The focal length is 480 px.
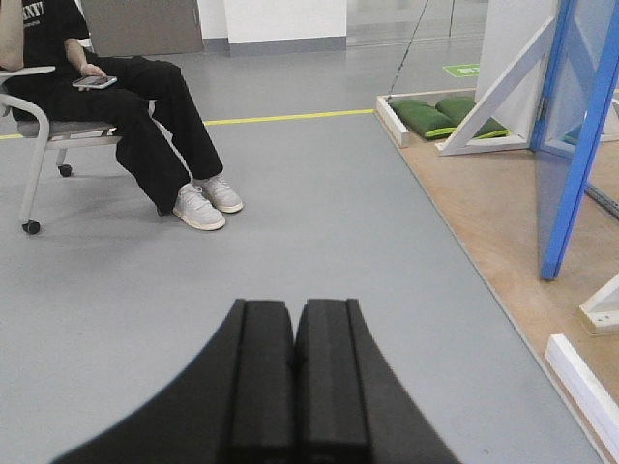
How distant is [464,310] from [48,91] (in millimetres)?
1483

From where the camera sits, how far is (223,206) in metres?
1.903

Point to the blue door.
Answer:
(573, 127)

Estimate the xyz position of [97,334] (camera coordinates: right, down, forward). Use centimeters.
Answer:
(-57.1, 34.9, 136.9)

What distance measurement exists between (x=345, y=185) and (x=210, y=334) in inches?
38.55

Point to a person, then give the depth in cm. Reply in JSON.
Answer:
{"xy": [127, 107], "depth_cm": 157.3}

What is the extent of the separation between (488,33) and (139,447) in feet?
8.940

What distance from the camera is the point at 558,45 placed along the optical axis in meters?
1.911

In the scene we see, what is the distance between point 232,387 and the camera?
99 millimetres

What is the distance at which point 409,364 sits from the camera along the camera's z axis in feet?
4.003

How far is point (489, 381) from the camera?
3.826 feet

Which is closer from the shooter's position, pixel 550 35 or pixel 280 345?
pixel 280 345

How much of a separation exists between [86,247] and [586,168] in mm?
1607

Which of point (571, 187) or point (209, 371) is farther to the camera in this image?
point (571, 187)

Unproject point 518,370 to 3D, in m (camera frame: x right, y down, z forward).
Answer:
(0.546, 0.391, 1.187)

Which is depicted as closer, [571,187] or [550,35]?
[571,187]

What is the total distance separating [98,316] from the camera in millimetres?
1434

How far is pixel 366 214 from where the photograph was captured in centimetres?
183.8

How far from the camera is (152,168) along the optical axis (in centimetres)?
169.2
